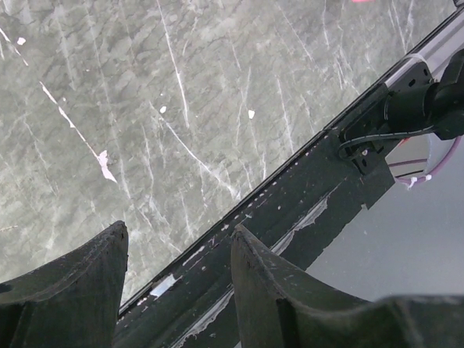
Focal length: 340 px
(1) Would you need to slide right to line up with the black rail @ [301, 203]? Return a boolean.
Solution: true
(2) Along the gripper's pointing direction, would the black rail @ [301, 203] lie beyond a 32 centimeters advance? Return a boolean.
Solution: false
